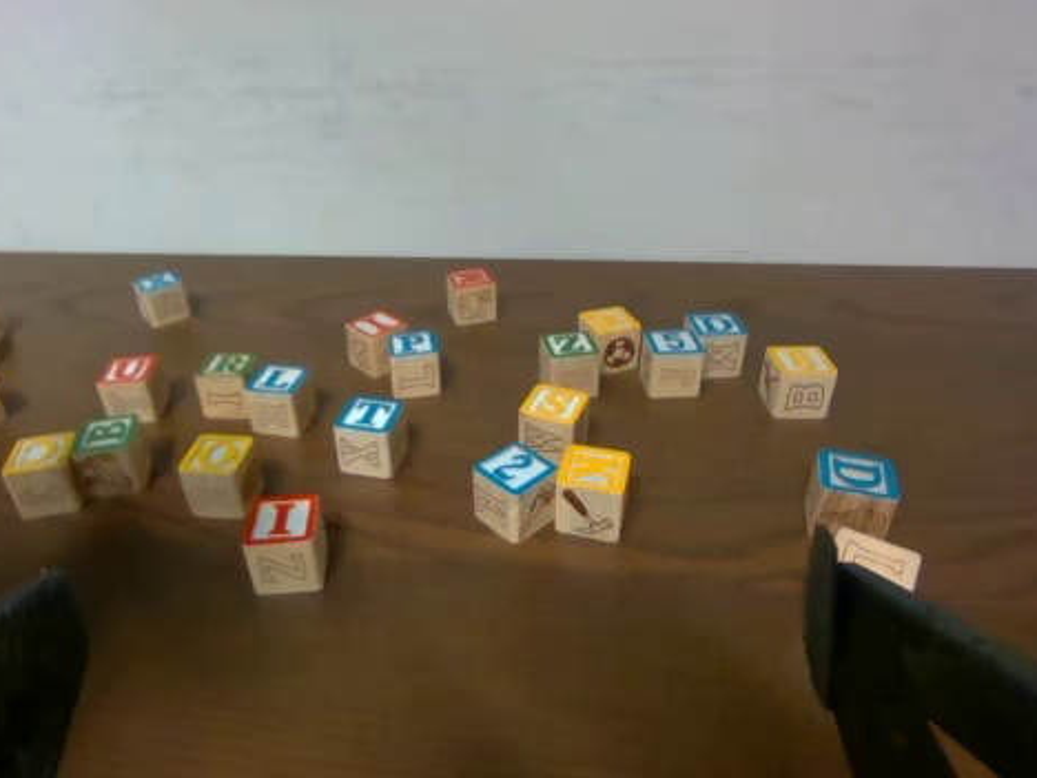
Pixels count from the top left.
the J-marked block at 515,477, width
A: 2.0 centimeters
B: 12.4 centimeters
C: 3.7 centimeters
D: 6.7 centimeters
C

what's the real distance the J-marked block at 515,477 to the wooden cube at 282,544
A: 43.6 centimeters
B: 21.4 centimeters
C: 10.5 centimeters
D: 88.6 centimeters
C

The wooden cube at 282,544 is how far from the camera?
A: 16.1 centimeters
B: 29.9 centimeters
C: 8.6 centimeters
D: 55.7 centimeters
B

